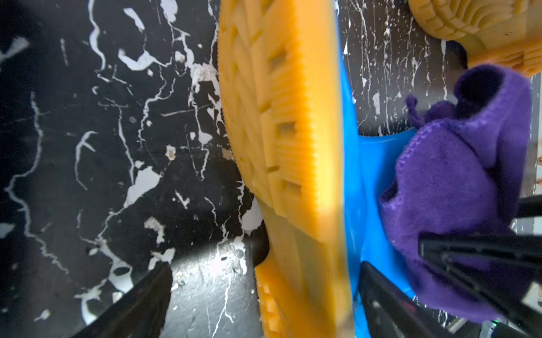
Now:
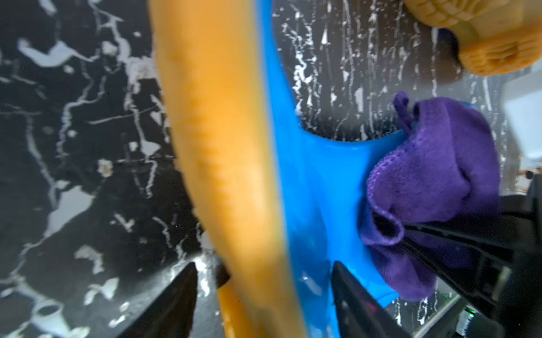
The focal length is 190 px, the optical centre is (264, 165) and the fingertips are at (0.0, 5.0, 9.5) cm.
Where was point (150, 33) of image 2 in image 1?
[210, 45]
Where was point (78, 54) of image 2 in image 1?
[158, 61]
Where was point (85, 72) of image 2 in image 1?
[161, 75]
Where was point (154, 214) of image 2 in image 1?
[205, 195]
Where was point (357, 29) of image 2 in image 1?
[373, 42]
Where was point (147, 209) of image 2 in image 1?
[201, 190]
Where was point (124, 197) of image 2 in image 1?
[183, 178]
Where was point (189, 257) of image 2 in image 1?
[231, 236]
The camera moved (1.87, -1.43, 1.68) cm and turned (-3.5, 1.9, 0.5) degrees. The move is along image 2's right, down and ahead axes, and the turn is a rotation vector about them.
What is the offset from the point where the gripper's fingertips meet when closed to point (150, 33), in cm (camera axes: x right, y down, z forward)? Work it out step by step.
Same point in image 1: (210, 45)
Lens distortion: small
Without the rotation = (210, 45) rotated by (3.5, -1.9, -0.5) degrees = (200, 27)
Disparity in x = 200 - 150 = 50 px
Pixels from centre = 200 - 264 = -64 px
Depth = (focal length * move right - pixels from centre * move ahead) / disparity = (190 * 1.87 - (-64) * 1.68) / 50 = (355.3 - (-107.52)) / 50 = 462.82 / 50 = 9.3 cm
Right of the camera: about -5.6 cm
Down from the camera: about -6.1 cm
From the fingertips = (right, down, depth) - fingertips = (-5.6, -6.1, 9.3) - (0.0, 5.0, 9.5) = (-5.6, -11.1, -0.2) cm
Between the fingers? no
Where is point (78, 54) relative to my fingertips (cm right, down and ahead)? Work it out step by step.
Same point in image 1: (158, 61)
Lens distortion: small
Without the rotation = (158, 61) rotated by (3.5, -1.9, -0.5) degrees = (144, 44)
Disparity in x = 144 - 78 = 66 px
Pixels from centre = 144 - 264 = -120 px
Depth = (focal length * move right - pixels from centre * move ahead) / disparity = (190 * 1.87 - (-120) * 1.68) / 66 = (355.3 - (-201.6)) / 66 = 556.9 / 66 = 8.4 cm
Right of the camera: about -8.3 cm
Down from the camera: about -4.6 cm
From the fingertips = (right, down, depth) - fingertips = (-8.3, -4.6, 8.4) - (0.0, 5.0, 9.5) = (-8.3, -9.6, -1.1) cm
Between the fingers? no
